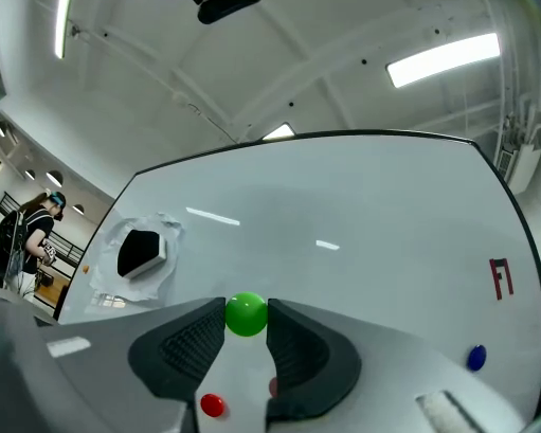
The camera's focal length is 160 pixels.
What's the spatial distance between the green magnet @ [247, 312] and the point at [227, 258]? Roughly is fine. Don't use digits. Thirteen centimetres
What's the spatial distance between the point at [332, 105] and the point at [246, 164]? Roughly is fine. Don't use digits. Two hundred eighteen centimetres
What's the spatial distance between the point at [210, 232] and the point at [216, 211]? Roughly is fine. Don't use digits. Five centimetres
